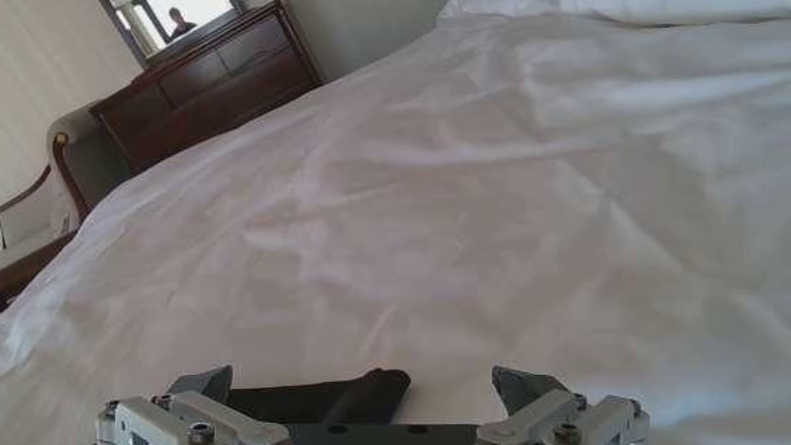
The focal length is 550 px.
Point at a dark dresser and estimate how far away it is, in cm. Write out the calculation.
Pixel: (251, 65)
Opposite edges: (111, 135), (300, 40)
Size in pixels = sqrt((300 - 111)^2 + (135 - 40)^2) = 212 px
Actual size ≈ 114.5 cm
Distance = focal length * actual size / size in pixels = 550 * 114.5 / 212 = 297.1 cm
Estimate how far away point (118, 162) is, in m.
3.28
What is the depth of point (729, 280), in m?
0.27
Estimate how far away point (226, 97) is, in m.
2.90
